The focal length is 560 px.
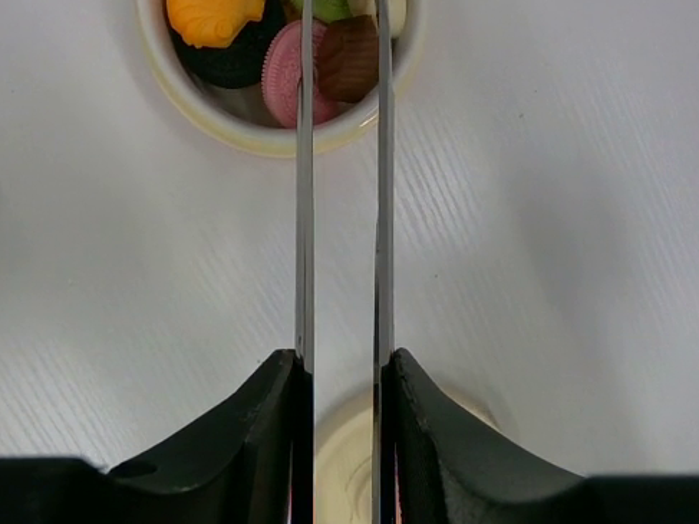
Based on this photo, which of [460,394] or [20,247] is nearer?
[20,247]

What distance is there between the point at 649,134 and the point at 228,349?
0.797 feet

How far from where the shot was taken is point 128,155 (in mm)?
263

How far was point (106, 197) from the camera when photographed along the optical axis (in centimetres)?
26.4

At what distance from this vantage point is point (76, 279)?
10.47 inches

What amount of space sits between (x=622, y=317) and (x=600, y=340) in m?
0.017

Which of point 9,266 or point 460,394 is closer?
point 9,266

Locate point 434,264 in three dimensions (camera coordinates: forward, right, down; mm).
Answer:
(288, 43, 2)

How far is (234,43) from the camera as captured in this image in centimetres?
22.3

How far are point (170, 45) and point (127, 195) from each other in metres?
0.080

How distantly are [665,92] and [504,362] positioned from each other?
162 millimetres

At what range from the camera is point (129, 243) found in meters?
0.267

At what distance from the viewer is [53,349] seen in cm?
26.8

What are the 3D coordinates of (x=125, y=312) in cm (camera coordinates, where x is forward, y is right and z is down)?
(27.0, -11.0, 2.5)

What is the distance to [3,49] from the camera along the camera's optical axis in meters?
0.251

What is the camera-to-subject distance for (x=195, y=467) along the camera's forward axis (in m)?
0.072

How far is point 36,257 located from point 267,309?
11.2 centimetres

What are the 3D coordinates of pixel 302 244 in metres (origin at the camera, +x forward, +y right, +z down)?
(0.276, -0.023, -0.008)

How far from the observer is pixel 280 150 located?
22.7 centimetres

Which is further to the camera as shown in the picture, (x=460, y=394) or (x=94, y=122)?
(x=460, y=394)

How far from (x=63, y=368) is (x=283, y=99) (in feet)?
0.554
